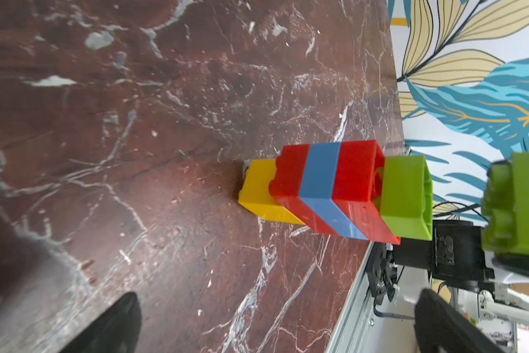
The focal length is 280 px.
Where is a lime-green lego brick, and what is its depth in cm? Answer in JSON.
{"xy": [518, 197], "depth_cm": 9.6}
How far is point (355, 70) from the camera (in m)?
0.42
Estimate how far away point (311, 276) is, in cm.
28.1
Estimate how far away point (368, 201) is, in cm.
13.2
